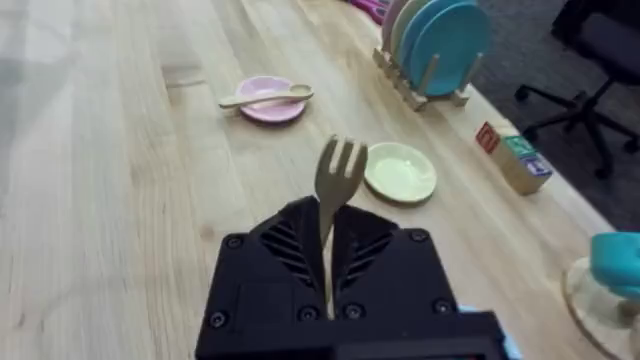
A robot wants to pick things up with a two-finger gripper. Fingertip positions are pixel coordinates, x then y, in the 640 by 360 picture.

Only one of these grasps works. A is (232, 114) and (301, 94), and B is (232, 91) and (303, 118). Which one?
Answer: B

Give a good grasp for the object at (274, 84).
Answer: [[233, 90], [305, 117]]

